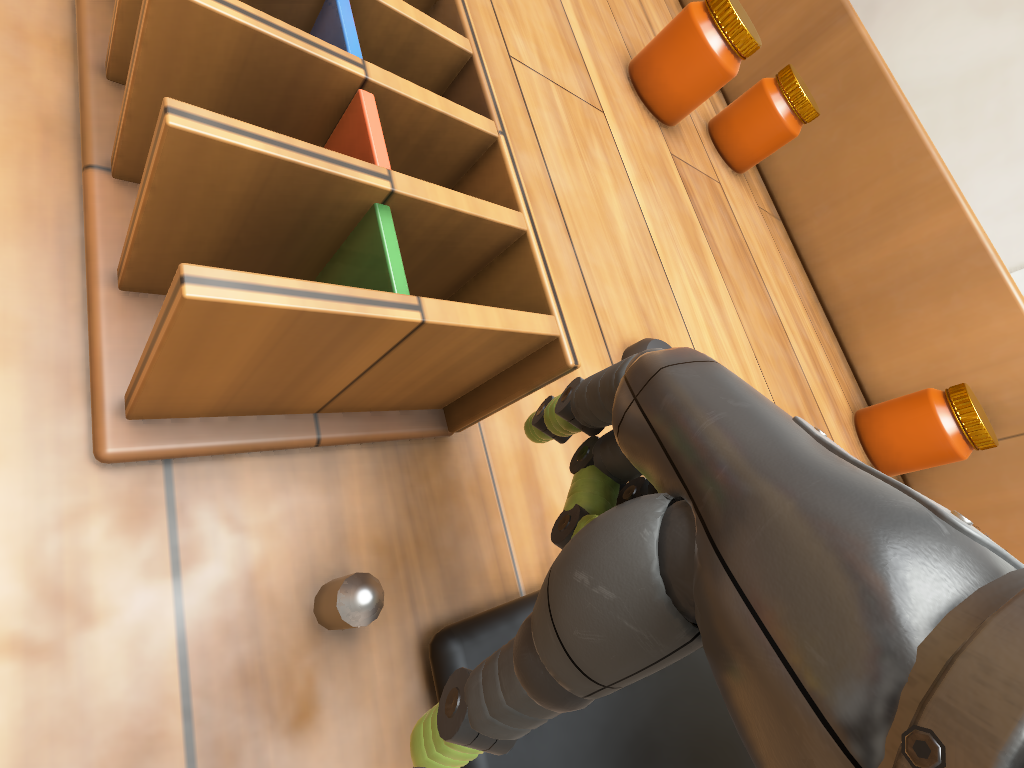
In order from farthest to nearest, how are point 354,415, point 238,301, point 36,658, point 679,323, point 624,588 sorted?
point 679,323 → point 354,415 → point 36,658 → point 238,301 → point 624,588

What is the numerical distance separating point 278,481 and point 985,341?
0.911 metres

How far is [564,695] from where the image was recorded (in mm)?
112

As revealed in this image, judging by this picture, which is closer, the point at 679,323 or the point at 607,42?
the point at 679,323

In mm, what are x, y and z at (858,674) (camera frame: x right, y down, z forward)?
(40, 34, 61)

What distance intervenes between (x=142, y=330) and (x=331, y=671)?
13.6cm

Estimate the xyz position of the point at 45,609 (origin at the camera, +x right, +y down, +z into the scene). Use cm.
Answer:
(-12.9, 6.3, 14.5)

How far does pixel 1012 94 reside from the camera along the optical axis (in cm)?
144.1

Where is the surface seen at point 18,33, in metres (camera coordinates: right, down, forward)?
(-0.187, -0.133, 0.198)

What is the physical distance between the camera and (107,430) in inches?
6.42

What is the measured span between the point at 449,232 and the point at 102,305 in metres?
0.120

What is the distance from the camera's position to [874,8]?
1673 millimetres

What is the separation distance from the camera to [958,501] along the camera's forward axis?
740 mm

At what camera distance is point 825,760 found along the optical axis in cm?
6.1

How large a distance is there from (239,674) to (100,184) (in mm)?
178

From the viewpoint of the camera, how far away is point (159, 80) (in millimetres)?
163

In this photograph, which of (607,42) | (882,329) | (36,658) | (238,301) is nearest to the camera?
(238,301)

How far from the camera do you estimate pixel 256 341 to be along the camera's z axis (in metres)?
0.140

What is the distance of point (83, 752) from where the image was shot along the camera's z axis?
14.0 centimetres

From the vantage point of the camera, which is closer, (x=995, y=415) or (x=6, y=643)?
(x=6, y=643)

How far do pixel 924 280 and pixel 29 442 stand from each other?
983 millimetres

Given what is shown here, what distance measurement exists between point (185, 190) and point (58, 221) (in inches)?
3.05

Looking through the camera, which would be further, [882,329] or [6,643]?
[882,329]
